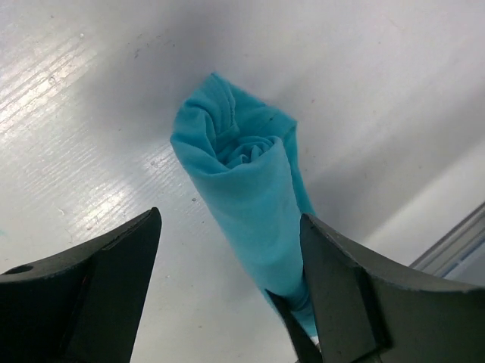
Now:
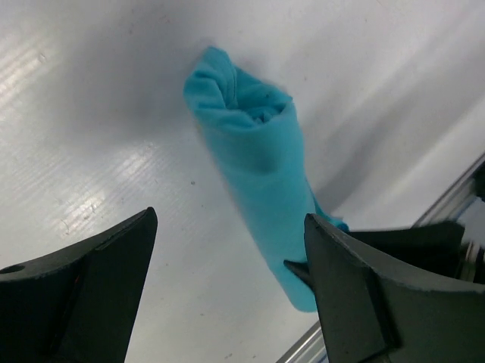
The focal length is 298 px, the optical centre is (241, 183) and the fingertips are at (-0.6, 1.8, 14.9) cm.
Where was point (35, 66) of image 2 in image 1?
[46, 87]
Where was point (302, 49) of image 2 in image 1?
[310, 72]
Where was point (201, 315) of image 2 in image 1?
[200, 327]
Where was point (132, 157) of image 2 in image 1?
[136, 172]
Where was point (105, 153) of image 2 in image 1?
[110, 168]
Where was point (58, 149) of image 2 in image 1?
[64, 164]
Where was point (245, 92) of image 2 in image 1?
[247, 116]
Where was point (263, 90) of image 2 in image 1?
[266, 113]
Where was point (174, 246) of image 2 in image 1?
[174, 259]
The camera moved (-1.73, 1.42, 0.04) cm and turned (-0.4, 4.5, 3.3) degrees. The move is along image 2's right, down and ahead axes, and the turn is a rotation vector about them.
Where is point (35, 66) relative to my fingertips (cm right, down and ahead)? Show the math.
Same point in image 1: (46, 87)
Lens distortion: small
With the camera's turn undone = (46, 87) rotated by (0.4, -4.5, -3.3) degrees = (4, 92)
Disparity in x = 4 − 35 = -31 px
Pixels from centre = 4 − 241 = -237 px
Depth = (focal length × move right − pixels from centre × move ahead) ÷ disparity = (298 × (-1.73) − (-237) × 0.04) ÷ (-31) = (-515.54 − (-9.48)) ÷ (-31) = -506.06 ÷ (-31) = 16.3 cm
Right of the camera ≈ -11.4 cm
Down from the camera ≈ -6.6 cm
From the fingertips = (right, down, depth) − fingertips = (-11.4, -6.6, 16.3) − (-0.6, 1.8, 14.9) = (-10.8, -8.4, 1.4) cm
Between the fingers? no
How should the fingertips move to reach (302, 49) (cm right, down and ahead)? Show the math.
Same point in image 1: (310, 72)
Lens distortion: small
With the camera's turn undone = (310, 72) rotated by (0.4, -4.5, -3.3) degrees = (279, 68)
Disparity in x = 279 − 302 = -23 px
Pixels from centre = 279 − 241 = 38 px
Depth = (focal length × move right − pixels from centre × move ahead) ÷ disparity = (298 × (-1.73) − 38 × 0.04) ÷ (-23) = (-515.54 − 1.52) ÷ (-23) = -517.06 ÷ (-23) = 22.5 cm
Right of the camera = (x − centre x) × depth ÷ focal length = (302 − 241) × 22.5 ÷ 298 = 4.6 cm
Down from the camera = (y − centre y) × depth ÷ focal length = (49 − 183) × 22.5 ÷ 298 = -10.1 cm
From the fingertips = (right, down, depth) − fingertips = (4.6, -10.1, 22.5) − (-0.6, 1.8, 14.9) = (5.2, -11.9, 7.6) cm
Between the fingers? no
